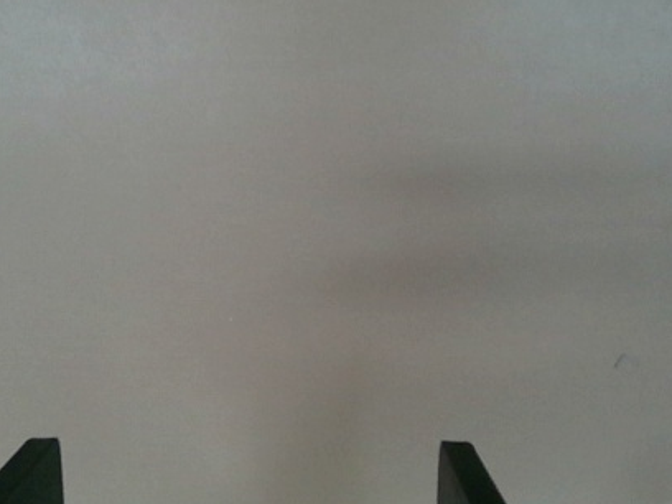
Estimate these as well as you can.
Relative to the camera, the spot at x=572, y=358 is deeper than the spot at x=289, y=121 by 0.09 meters.
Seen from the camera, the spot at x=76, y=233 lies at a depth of 0.61 meters.
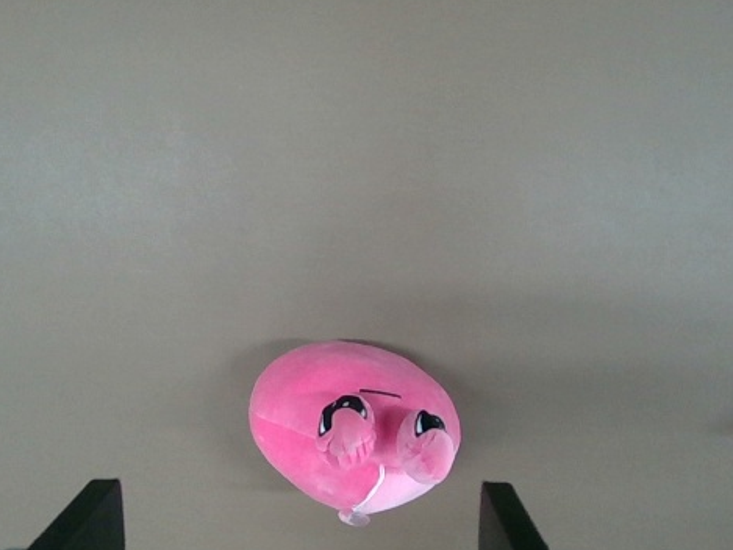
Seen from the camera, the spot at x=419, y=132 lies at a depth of 0.61 meters.
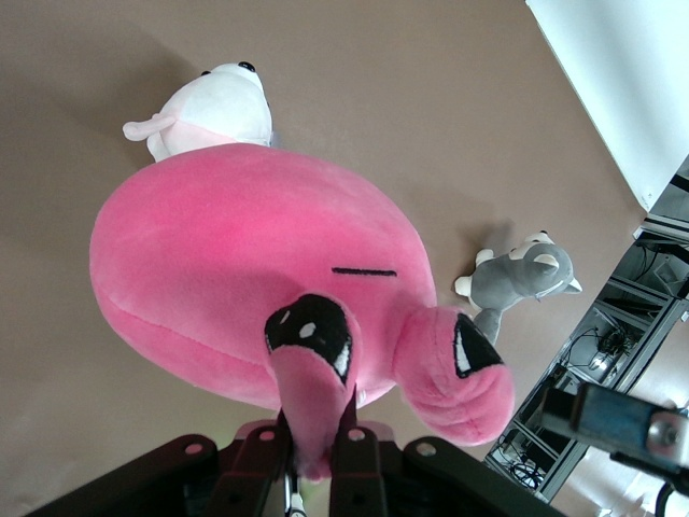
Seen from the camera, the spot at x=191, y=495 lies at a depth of 0.11 meters.
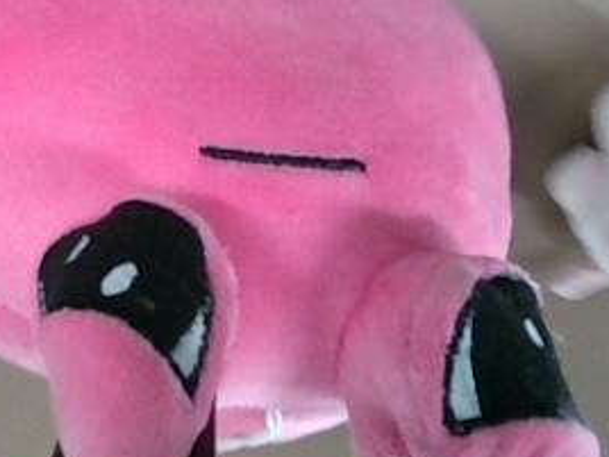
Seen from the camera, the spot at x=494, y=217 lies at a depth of 0.20 meters.
